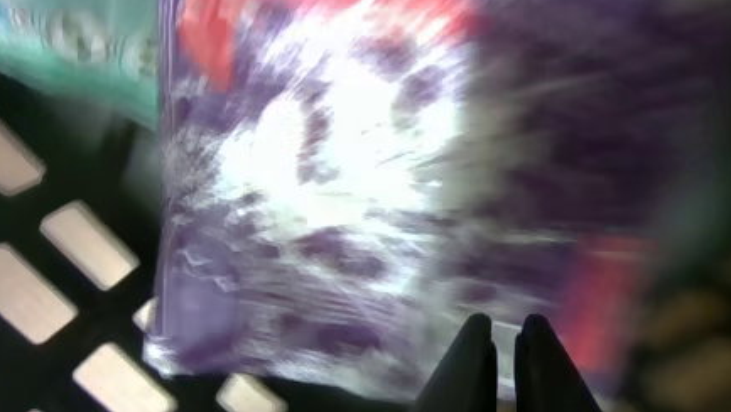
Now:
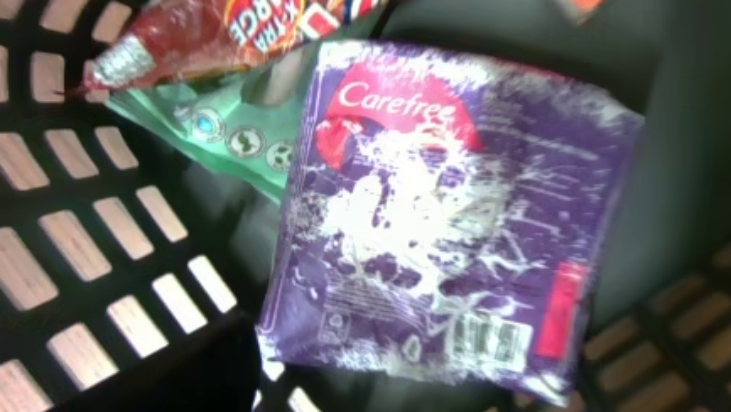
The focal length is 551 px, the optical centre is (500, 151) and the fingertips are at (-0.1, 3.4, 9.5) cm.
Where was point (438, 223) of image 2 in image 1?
[402, 174]
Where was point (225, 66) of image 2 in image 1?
out of view
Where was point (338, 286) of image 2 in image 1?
[257, 276]
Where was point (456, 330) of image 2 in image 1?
[429, 337]
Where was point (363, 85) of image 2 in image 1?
out of view
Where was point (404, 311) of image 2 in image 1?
[360, 309]
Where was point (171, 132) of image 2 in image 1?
out of view
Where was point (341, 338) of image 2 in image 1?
[274, 348]
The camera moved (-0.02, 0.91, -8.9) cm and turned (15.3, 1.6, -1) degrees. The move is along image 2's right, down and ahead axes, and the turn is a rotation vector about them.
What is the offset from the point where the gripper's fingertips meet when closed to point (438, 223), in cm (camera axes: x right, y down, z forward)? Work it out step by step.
Same point in image 1: (402, 174)
Lens distortion: small
Corrected for the turn = (402, 174) rotated by (-15.3, -1.6, 1) degrees = (379, 325)
Shift in y = 325 − 223 = 102 px
Pixels from centre = 325 − 151 = 174 px
Depth = (focal length × move down − pixels from centre × move ahead) / shift = (551 × 0.91 − 174 × (-8.9)) / 102 = (501.41 − (-1548.6)) / 102 = 2050.01 / 102 = 20.1 cm
Right of the camera = (x − centre x) × depth / focal length = (438 − 500) × 20.1 / 551 = -2.3 cm
Down from the camera = (y − centre y) × depth / focal length = (223 − 151) × 20.1 / 551 = 2.6 cm
Offset = (right, down, depth) − fingertips = (-2.3, 2.6, 20.1) − (-0.1, 3.4, 9.5) = (-2.2, -0.8, 10.6) cm
Between the fingers? no
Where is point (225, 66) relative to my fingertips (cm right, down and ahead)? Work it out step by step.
Same point in image 1: out of view, so can't triangulate
Estimated depth ≈ 20.8 cm
Right of the camera = (x − centre x) × depth / focal length = (225 − 500) × 20.8 / 551 = -10.4 cm
Down from the camera = (y − centre y) × depth / focal length = (66 − 151) × 20.8 / 551 = -3.2 cm
Offset = (right, down, depth) − fingertips = (-10.4, -3.2, 20.8) − (-0.1, 3.4, 9.5) = (-10.3, -6.6, 11.3) cm
Between the fingers? no
